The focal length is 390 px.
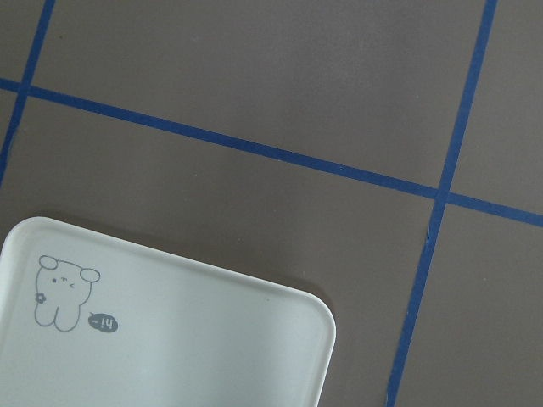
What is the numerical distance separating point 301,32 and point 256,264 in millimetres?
219

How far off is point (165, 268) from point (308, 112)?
0.195m

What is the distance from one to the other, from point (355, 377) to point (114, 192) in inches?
10.96

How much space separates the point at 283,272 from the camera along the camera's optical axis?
358 mm

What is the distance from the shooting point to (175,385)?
1.169 ft

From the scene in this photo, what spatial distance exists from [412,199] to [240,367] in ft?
0.715

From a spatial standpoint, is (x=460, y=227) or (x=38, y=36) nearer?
(x=460, y=227)

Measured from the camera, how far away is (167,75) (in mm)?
369

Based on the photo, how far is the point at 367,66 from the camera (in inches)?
14.20

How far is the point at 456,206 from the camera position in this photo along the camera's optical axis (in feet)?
1.158

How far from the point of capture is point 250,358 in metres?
0.354

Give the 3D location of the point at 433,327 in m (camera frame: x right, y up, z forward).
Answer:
(0.145, -0.113, 0.350)

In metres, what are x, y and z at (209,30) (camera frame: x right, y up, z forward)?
(-0.059, 0.161, 0.368)

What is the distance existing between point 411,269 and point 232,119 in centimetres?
21.4

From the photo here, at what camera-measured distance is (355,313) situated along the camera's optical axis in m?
0.354

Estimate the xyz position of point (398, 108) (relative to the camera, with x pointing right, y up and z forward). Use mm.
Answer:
(116, 86, 358)

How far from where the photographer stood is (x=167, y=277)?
35.9 centimetres

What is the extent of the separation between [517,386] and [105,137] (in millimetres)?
438

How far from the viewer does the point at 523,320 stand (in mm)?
347
